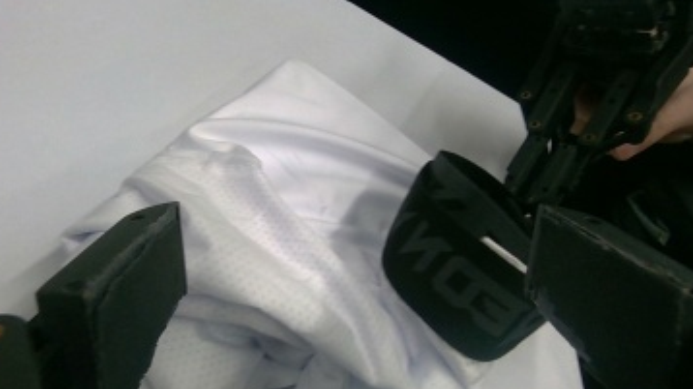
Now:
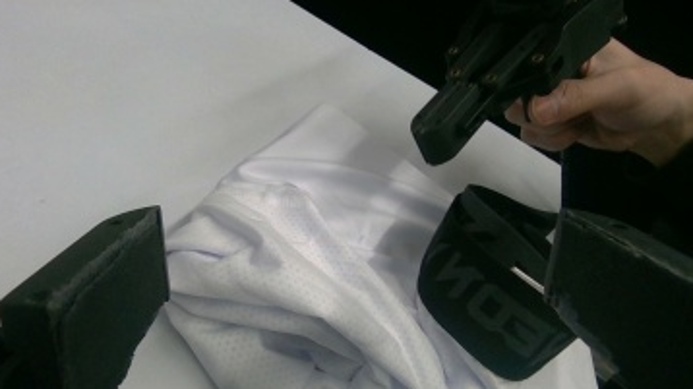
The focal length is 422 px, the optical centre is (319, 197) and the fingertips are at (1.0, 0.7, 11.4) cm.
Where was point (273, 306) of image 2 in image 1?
[202, 295]
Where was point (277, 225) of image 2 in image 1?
[219, 199]
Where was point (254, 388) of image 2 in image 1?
[189, 384]
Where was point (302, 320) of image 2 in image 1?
[239, 309]
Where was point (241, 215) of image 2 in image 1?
[171, 189]
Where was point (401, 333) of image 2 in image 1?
[356, 318]
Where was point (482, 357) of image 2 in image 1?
[450, 336]
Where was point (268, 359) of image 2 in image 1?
[204, 350]
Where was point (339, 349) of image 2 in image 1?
[286, 338]
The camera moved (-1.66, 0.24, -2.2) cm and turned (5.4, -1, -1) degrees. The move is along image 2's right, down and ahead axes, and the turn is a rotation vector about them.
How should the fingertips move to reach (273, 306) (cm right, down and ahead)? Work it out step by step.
Match in image 1: (202, 295)
Lens distortion: small
Without the rotation = (202, 295) rotated by (-5.4, 1, 1) degrees = (205, 335)
Shift in x = 205 - 273 = -68 px
Pixels from centre = 205 - 319 = -114 px
Depth = (focal length × move right - pixels from centre × move ahead) / shift = (422 × (-1.66) - (-114) × (-2.2)) / (-68) = (-700.52 - 250.8) / (-68) = -951.32 / (-68) = 14.0 cm
Right of the camera = (x - centre x) × depth / focal length = (273 - 319) × 14.0 / 422 = -1.5 cm
Down from the camera = (y - centre y) × depth / focal length = (306 - 197) × 14.0 / 422 = 3.6 cm
Offset = (right, down, depth) - fingertips = (-1.5, 3.6, 14.0) - (1.0, 0.7, 11.4) = (-2.5, 2.9, 2.6) cm
If I closed now, would that point be between the fingertips? no
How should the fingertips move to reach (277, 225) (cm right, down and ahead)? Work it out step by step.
Match in image 1: (219, 199)
Lens distortion: small
Without the rotation = (219, 199) rotated by (-5.4, 1, 1) degrees = (226, 237)
Shift in x = 226 - 277 = -51 px
Pixels from centre = 226 - 319 = -93 px
Depth = (focal length × move right - pixels from centre × move ahead) / shift = (422 × (-1.66) - (-93) × (-2.2)) / (-51) = (-700.52 - 204.6) / (-51) = -905.12 / (-51) = 17.7 cm
Right of the camera = (x - centre x) × depth / focal length = (277 - 319) × 17.7 / 422 = -1.8 cm
Down from the camera = (y - centre y) × depth / focal length = (225 - 197) × 17.7 / 422 = 1.2 cm
Offset = (right, down, depth) - fingertips = (-1.8, 1.2, 17.7) - (1.0, 0.7, 11.4) = (-2.8, 0.5, 6.3) cm
If I closed now, would that point be between the fingertips? no
